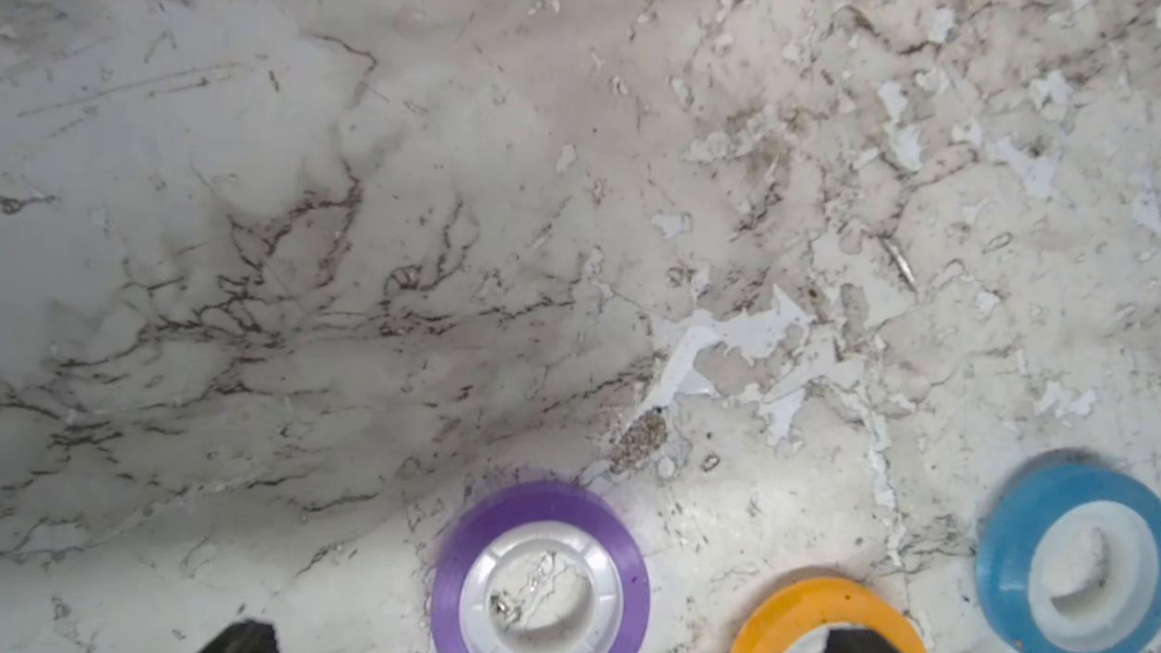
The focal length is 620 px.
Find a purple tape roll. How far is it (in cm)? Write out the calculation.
Location: (450, 604)
Endpoints: (438, 651), (640, 550)
Apparent span = sqrt((640 - 438)^2 + (651 - 550)^2) = 226 px
Physical span ≈ 5.3 cm
Depth = focal length * physical span / apparent span = 620 * 5.3 / 226 = 14.5 cm
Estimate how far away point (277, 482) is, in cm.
14.9
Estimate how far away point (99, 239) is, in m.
0.140
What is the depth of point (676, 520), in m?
0.161
